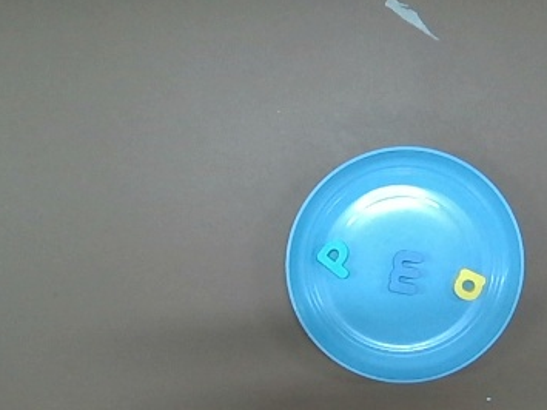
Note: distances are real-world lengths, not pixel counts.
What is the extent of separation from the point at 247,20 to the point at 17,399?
1.275 feet

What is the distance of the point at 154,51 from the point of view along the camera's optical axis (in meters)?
0.533

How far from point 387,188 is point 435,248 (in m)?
0.066

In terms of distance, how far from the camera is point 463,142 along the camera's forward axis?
505 mm

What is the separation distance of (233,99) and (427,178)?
0.582 ft

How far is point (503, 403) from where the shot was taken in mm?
498

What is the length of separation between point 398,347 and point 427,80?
22.9 centimetres

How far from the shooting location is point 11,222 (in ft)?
1.791

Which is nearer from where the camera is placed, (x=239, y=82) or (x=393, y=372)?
(x=393, y=372)

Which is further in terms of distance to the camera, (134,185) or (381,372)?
(134,185)

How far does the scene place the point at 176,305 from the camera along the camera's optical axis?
0.530 metres

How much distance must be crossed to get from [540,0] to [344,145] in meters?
0.205

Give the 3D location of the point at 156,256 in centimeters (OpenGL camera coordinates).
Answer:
(-10.0, -4.6, -53.2)

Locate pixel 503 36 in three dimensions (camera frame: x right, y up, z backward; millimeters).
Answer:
(195, 143, -502)

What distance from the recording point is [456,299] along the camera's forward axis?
1.628 feet

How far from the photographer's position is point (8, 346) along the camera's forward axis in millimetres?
546

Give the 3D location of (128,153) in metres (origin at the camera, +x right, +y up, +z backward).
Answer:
(-0.122, 0.043, -0.535)

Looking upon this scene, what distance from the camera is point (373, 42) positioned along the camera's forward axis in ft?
1.687

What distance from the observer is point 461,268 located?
0.496m

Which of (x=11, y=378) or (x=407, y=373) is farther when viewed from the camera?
(x=11, y=378)

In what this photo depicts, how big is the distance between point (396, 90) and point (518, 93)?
0.342 ft
